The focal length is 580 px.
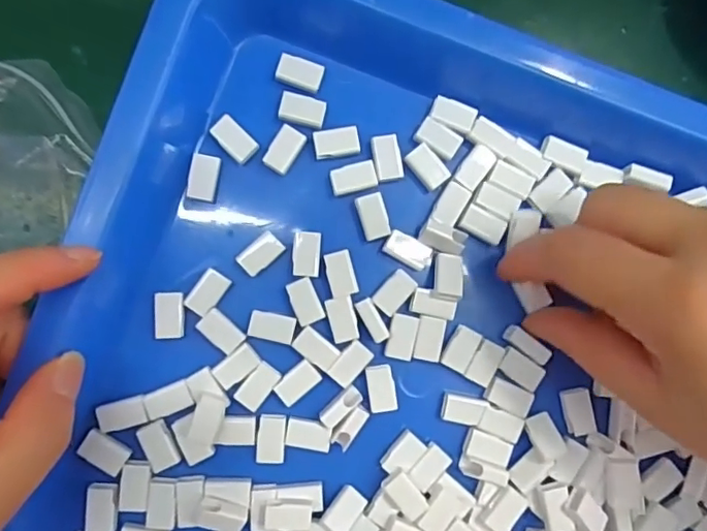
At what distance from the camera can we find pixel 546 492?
0.226 metres

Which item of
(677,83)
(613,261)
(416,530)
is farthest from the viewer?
(677,83)

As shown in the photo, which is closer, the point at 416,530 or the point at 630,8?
the point at 416,530

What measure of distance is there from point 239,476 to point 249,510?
0.014 m

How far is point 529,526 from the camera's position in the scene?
0.775ft

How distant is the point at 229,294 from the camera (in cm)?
23.0

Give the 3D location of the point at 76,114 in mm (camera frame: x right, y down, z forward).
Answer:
(-103, -56, 218)

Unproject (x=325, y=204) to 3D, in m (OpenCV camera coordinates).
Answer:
(-0.011, -0.024, 0.232)

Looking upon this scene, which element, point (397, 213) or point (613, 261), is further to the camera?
point (397, 213)

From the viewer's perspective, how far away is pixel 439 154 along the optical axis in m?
0.232

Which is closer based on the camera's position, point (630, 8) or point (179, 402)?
point (179, 402)

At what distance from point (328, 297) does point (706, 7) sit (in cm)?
20.2

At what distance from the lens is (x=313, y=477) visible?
9.01 inches

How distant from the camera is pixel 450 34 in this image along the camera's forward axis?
0.210 metres

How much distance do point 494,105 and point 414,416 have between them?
12.9cm

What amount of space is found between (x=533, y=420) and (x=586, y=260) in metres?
0.079

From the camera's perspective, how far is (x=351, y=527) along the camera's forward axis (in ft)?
0.737

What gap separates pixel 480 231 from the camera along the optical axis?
0.232 m

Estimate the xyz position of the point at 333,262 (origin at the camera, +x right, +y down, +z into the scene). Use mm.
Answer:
(-8, -1, 228)

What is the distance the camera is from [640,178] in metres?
0.232

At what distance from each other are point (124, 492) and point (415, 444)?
0.112 meters

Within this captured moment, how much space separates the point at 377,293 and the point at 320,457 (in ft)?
0.223

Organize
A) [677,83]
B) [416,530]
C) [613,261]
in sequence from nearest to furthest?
[613,261] → [416,530] → [677,83]
